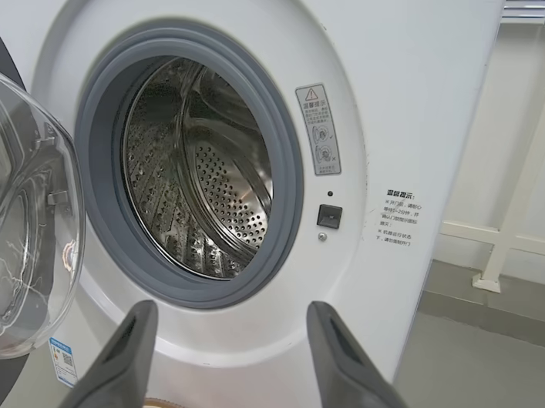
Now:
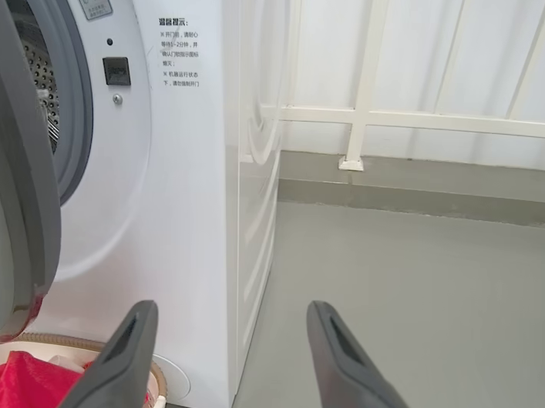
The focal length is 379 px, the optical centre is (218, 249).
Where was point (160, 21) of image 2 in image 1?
[388, 192]
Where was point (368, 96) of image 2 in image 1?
[516, 220]
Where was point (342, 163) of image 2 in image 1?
[477, 281]
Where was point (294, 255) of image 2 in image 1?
[416, 372]
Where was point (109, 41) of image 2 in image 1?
[330, 193]
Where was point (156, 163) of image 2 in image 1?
[346, 297]
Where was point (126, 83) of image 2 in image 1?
[334, 226]
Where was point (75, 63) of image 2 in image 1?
[293, 202]
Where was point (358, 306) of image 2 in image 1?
out of view
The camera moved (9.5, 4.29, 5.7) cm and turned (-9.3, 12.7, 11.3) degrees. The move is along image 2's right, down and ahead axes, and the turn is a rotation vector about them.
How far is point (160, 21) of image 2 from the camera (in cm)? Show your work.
Match in image 1: (388, 192)
Lens distortion: small
Without the rotation = (388, 192) rotated by (9.3, -12.7, -11.3) degrees = (281, 109)
Shift in x = 281 - 160 = 121 px
Pixels from centre = 281 - 218 = 63 px
Depth = (focal length * move right - pixels from centre * move ahead) / shift = (379 * 9.5 - 63 * 5.7) / 121 = (3600.5 - 359.1) / 121 = 3241.4 / 121 = 26.8 cm
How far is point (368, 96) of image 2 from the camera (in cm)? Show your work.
Match in image 1: (516, 220)
Lens distortion: too large to triangulate
Depth ~ 100.5 cm
